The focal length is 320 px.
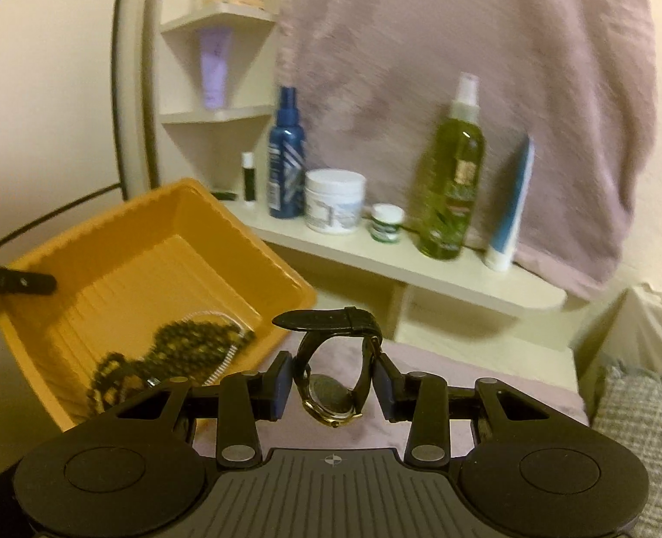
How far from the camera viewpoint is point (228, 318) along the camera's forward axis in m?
0.330

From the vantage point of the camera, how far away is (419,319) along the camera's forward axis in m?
0.383

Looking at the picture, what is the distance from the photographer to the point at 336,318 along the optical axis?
0.130 meters

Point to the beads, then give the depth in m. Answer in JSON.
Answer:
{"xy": [182, 341], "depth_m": 0.274}

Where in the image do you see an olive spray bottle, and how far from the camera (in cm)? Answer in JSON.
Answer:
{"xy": [454, 177], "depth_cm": 26.9}

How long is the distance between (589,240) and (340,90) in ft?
1.034

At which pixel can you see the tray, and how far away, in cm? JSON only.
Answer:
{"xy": [129, 260], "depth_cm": 30.1}

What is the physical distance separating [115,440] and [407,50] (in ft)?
1.192

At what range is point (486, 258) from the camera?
0.302 meters

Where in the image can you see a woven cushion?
[635,428]

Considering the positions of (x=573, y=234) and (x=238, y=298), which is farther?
(x=238, y=298)

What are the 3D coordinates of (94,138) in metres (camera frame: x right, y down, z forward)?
(-0.428, -0.243, 0.431)

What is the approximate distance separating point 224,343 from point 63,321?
16.7 cm

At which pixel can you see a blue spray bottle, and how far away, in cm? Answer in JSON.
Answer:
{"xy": [285, 155], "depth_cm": 33.5}

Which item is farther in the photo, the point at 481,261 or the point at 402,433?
the point at 481,261

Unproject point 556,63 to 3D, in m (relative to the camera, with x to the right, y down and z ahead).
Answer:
(0.215, -0.198, 0.201)

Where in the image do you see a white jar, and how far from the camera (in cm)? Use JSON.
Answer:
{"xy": [334, 201], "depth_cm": 32.3}

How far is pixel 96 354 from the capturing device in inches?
8.89

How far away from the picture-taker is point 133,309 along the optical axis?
275 millimetres

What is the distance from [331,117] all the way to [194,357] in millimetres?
290

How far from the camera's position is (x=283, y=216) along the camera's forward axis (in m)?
0.374

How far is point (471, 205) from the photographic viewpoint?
279 mm
